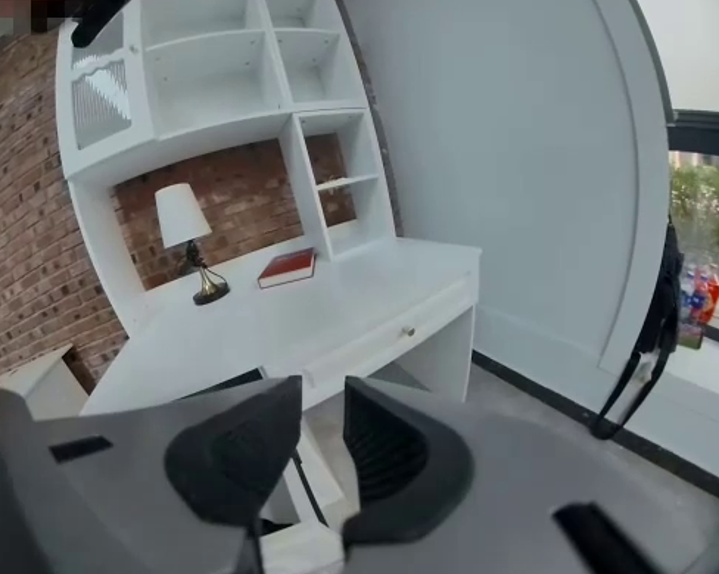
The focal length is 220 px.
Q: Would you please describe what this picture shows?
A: A dark gripper reaches toward a white desk with a hutch, which holds a lamp and a red book, in a room with a brick wall and a bag hanging near a window.
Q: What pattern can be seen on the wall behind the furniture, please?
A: A reddish-brown brick pattern
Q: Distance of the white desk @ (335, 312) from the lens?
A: 0.459 m.
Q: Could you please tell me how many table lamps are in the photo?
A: There is one table lamp.
